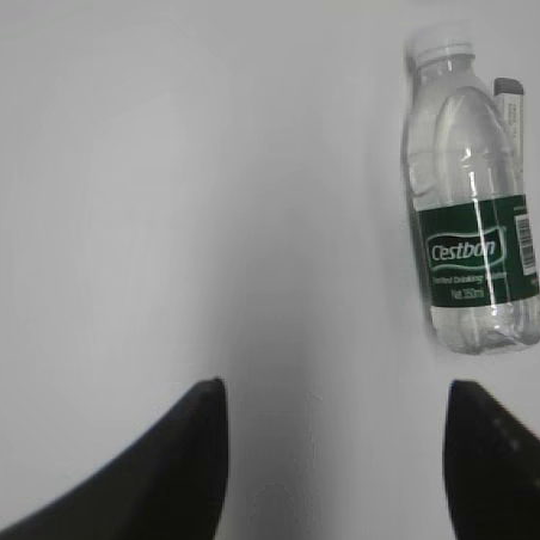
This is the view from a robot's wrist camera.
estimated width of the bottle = 5.7 cm
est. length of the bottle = 17.8 cm
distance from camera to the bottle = 30.1 cm
